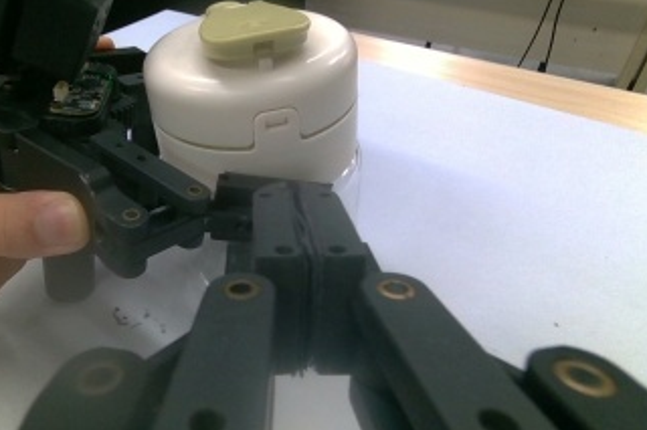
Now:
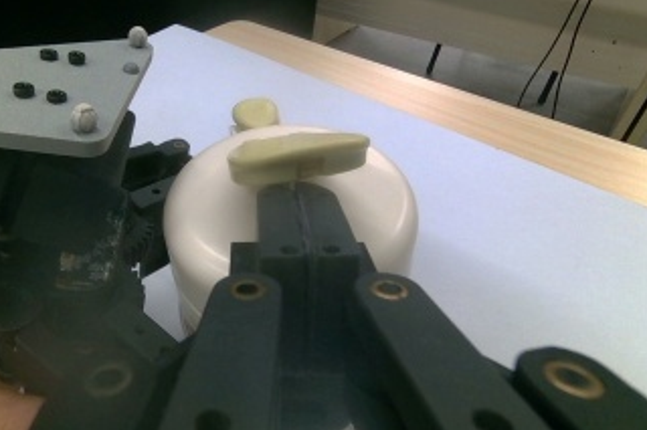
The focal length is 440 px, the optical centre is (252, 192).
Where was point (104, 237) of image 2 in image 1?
[91, 87]
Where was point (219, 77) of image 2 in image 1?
hidden
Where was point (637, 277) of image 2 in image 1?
[588, 172]
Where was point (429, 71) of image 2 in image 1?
hidden
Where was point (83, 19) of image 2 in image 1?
hidden
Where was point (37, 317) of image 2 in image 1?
[40, 125]
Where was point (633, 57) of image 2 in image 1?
[614, 43]
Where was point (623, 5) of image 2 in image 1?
out of view
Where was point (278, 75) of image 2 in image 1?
hidden
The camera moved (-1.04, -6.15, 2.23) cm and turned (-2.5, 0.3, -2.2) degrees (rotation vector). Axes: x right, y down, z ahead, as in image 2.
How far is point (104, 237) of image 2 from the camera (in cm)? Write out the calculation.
Match in image 1: (91, 87)
Lens distortion: small
With the camera's turn undone = (91, 87) rotated by (2.5, -0.3, 2.2) degrees = (91, 60)
Parallax in y = 60 − 237 = -177 px
Pixels from centre = 60 − 192 = -132 px
Depth = (focal length × move down − pixels from centre × move ahead) ÷ parallax = (440 × (-6.15) − (-132) × 2.23) ÷ (-177) = (-2706 − (-294.36)) ÷ (-177) = -2411.64 ÷ (-177) = 13.6 cm
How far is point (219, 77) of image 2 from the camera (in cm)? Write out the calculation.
Match in image 1: hidden, so can't triangulate
Depth ≈ 43.2 cm
